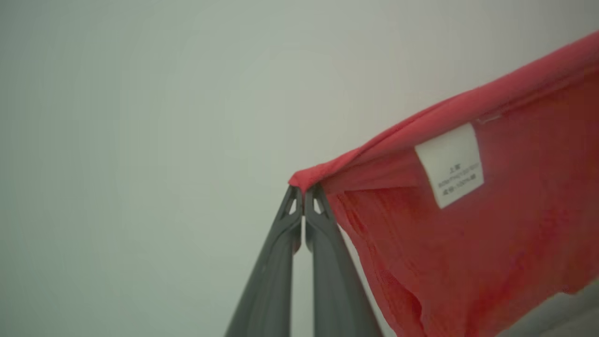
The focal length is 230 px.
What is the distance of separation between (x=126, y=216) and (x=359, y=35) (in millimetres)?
493

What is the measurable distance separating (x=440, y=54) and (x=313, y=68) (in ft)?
0.702

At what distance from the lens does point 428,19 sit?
0.362 metres

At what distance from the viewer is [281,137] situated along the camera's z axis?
37.6cm

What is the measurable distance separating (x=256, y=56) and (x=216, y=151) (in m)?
0.165

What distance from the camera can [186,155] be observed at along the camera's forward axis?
14.74 inches

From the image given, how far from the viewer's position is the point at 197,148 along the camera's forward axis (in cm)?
37.4

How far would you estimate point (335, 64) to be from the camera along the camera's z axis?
0.363 m

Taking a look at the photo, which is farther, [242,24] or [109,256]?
[109,256]

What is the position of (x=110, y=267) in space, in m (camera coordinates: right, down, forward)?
(-0.340, 0.160, 0.394)

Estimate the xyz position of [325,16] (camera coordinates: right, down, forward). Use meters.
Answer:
(0.040, -0.262, 0.358)

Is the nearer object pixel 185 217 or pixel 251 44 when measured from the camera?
pixel 251 44

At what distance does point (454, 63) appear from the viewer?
0.372 metres

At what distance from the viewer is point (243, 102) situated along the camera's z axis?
14.33 inches

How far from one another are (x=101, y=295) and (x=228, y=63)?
0.474 m

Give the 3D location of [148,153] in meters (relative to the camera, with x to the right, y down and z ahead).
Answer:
(-0.251, -0.042, 0.370)

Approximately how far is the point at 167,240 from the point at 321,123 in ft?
1.110

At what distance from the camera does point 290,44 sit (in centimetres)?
35.5

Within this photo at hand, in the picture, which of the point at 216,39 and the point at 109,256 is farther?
the point at 109,256

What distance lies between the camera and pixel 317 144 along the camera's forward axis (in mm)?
384

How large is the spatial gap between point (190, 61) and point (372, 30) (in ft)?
0.969
